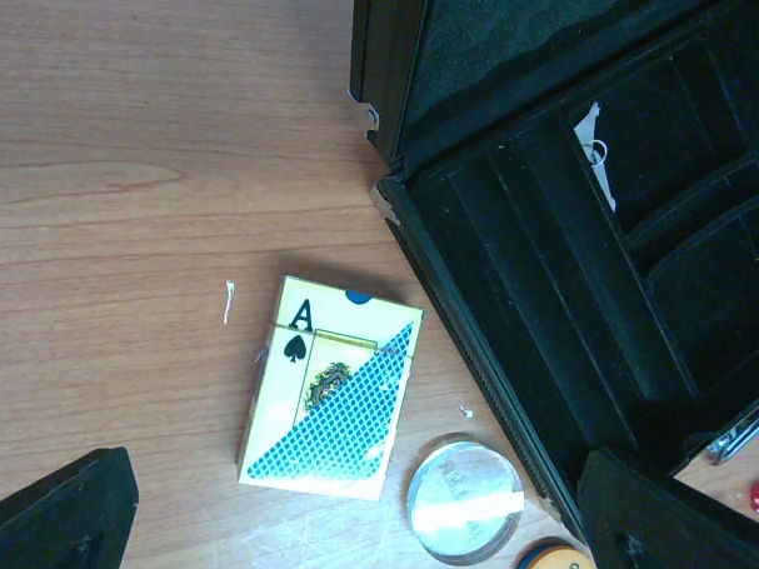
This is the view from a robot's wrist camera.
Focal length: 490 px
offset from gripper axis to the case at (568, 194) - Right: 106 millimeters, up: 18 millimeters.
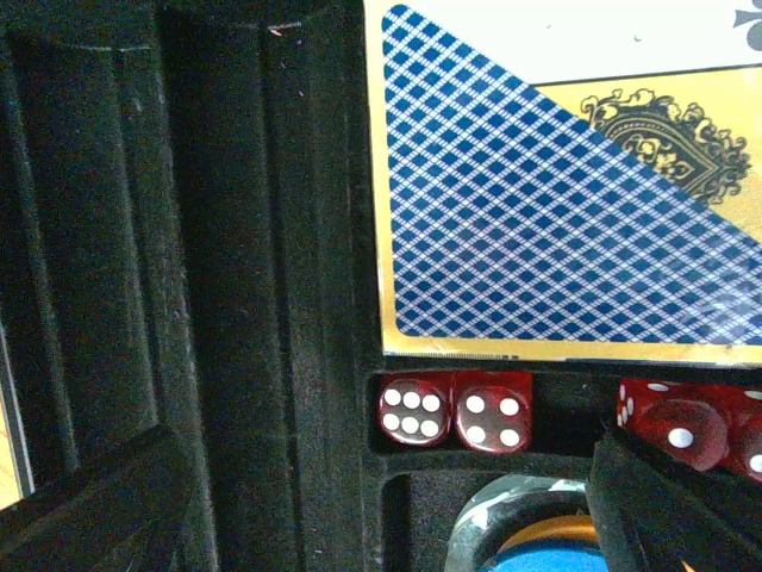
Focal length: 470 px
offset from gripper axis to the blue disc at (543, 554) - Right: 34 millimeters, down: 22 millimeters.
